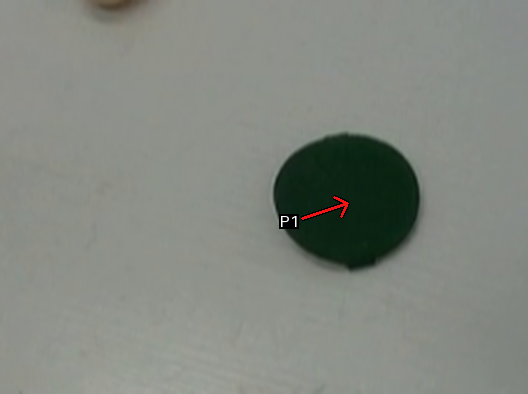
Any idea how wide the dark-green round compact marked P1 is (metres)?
About 0.051m.

